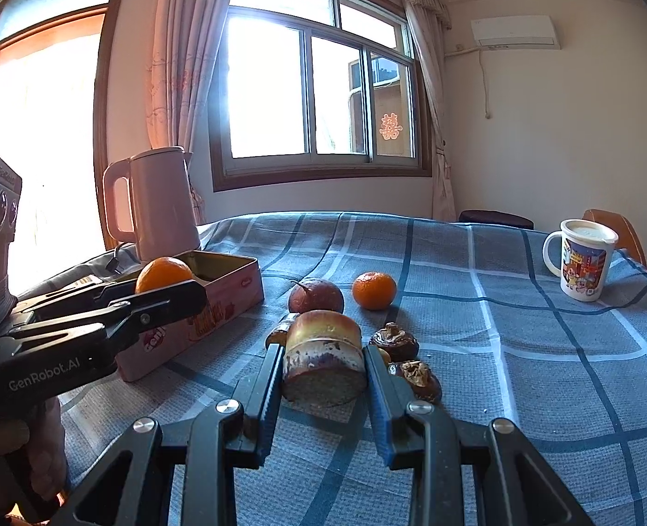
What distance separates the point at <424, 222> from the camera in centimetres? Spell it out.
Forty-seven centimetres.
Straight-line distance, the point at <424, 222> to the point at <340, 278> in centimetres? Spell it out.
Twenty centimetres.
Is the point at <442, 109> at less than 500 centimetres from the camera? (Y/N)
Y.
Could you figure out which of the point at <340, 278> and the point at <368, 154> is farther away?
The point at <368, 154>.
Please tell me the depth of the point at <287, 374> as seen from the camera. [centimetres] Spell it out.
Ten centimetres.
i need the depth for the point at <160, 273>
[centimetres] Spell it out.
Fourteen centimetres.
Range to the point at <199, 167> in centimetres? Spell it out.
One hundred fourteen centimetres.
How distant is the point at <287, 374> from the point at <199, 167> in centimetres? Spell it out.
One hundred twenty-seven centimetres.
